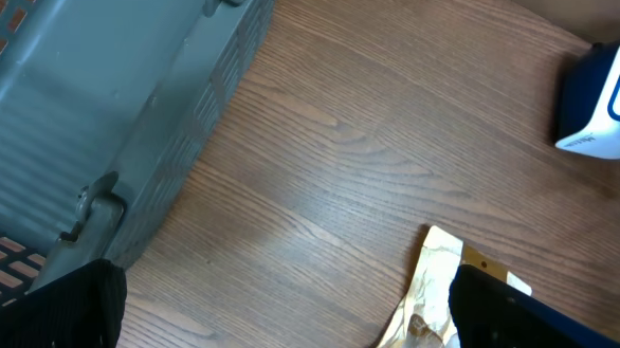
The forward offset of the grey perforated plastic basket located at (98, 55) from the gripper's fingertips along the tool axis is 342 millimeters.
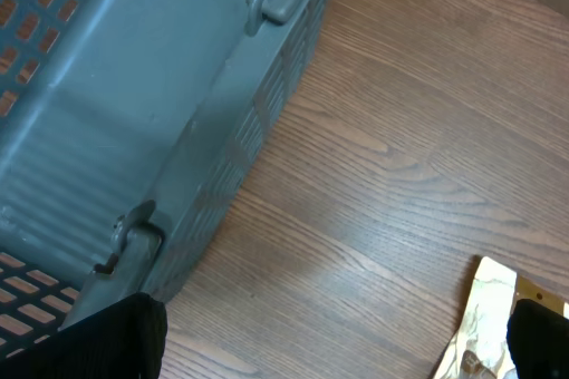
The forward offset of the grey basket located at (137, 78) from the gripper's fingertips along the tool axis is 336 millimeters.
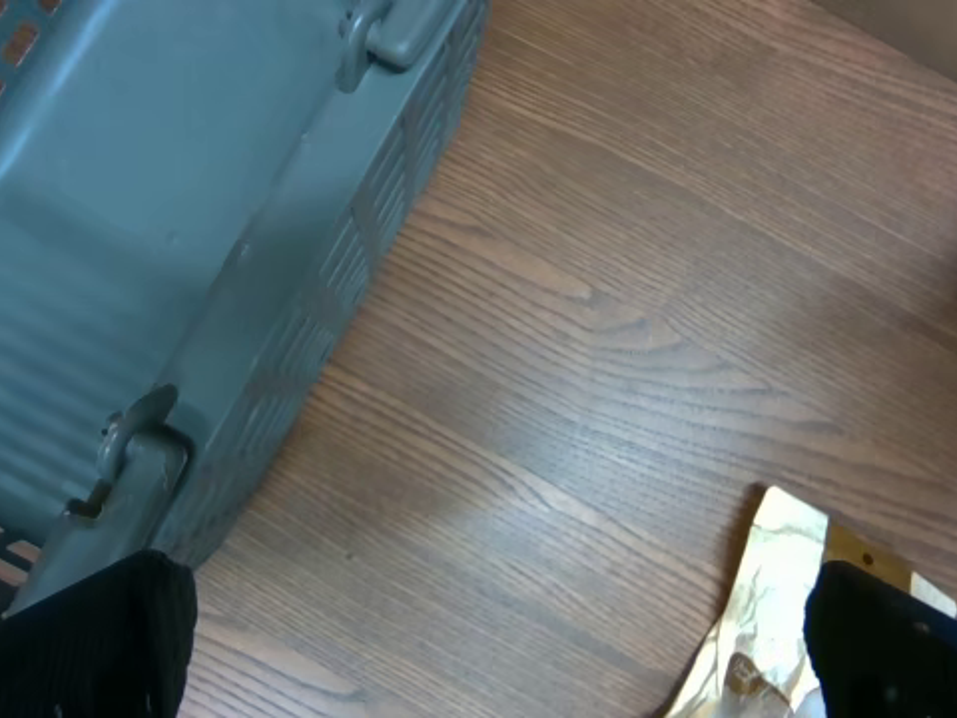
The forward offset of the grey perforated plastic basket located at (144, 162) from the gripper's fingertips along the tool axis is 342 millimeters.
